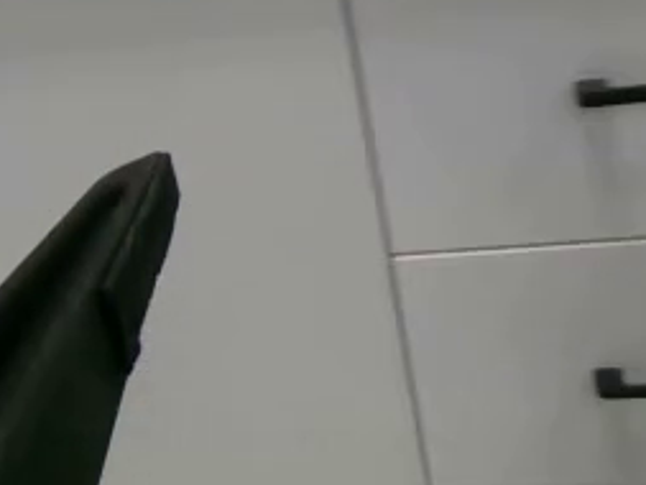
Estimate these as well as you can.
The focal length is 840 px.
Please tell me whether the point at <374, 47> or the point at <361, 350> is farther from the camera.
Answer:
The point at <361, 350> is further away.
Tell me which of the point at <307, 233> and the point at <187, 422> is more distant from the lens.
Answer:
Probably the point at <187, 422>.
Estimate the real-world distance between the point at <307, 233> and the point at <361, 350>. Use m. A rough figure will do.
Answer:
Just about 0.10 metres.
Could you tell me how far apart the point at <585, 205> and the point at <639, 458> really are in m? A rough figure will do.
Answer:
roughly 0.22 metres
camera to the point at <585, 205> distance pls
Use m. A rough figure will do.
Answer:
I'd say 0.55 metres.
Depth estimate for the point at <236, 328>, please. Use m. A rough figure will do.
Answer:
0.66 metres, roughly.
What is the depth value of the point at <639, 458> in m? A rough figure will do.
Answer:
The point at <639, 458> sits about 0.63 metres away.
